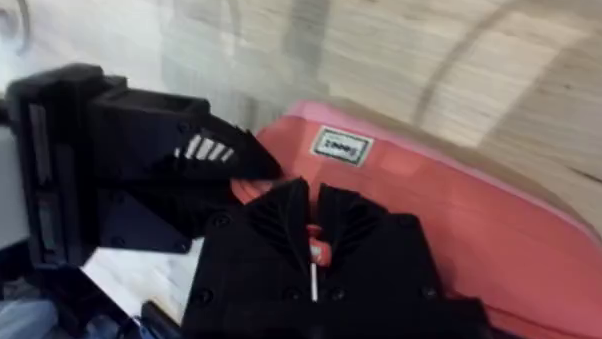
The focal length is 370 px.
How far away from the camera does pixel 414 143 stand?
0.22 meters

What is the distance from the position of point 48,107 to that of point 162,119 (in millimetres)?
49

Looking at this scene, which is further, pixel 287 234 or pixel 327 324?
pixel 287 234

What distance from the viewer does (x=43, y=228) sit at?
0.626ft

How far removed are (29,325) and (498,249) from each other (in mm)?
1550

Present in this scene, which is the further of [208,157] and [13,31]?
[13,31]

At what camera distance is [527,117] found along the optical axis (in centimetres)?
20.7

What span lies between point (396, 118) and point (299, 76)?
85 millimetres

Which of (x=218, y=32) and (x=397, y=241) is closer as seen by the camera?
(x=397, y=241)

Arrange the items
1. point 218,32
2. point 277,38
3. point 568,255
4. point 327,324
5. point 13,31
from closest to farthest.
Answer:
1. point 327,324
2. point 568,255
3. point 277,38
4. point 218,32
5. point 13,31

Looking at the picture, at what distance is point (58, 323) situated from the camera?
4.394ft

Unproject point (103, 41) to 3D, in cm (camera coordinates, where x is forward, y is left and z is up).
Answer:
(41.9, 22.3, 14.5)

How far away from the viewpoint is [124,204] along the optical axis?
203mm

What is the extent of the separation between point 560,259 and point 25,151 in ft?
0.83

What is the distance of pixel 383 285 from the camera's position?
113mm

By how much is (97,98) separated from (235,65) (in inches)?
5.91

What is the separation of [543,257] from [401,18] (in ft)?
0.53

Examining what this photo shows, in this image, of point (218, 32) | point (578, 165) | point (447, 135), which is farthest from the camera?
point (218, 32)

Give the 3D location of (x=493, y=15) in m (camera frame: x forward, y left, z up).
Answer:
(0.204, -0.110, 0.088)

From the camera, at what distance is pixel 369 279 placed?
0.12m

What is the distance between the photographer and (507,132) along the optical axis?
215mm

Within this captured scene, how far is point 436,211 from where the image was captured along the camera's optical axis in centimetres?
20.4

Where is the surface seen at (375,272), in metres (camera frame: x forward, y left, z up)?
(0.117, -0.024, -0.033)
